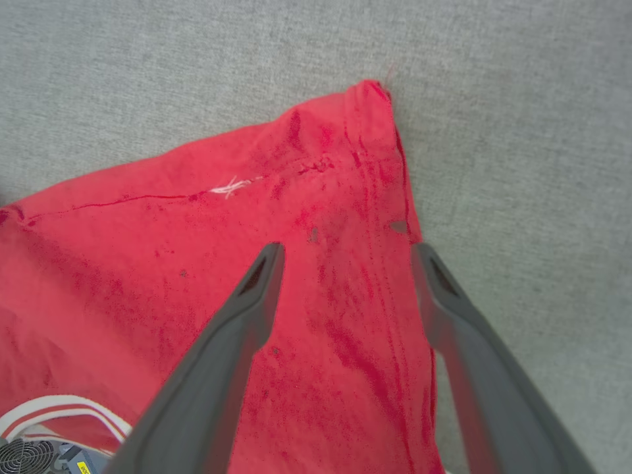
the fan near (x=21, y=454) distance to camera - 23.1 cm
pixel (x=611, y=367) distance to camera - 13.7 cm
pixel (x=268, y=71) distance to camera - 14.4 cm
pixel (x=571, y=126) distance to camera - 12.3 cm
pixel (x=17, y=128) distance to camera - 17.6 cm
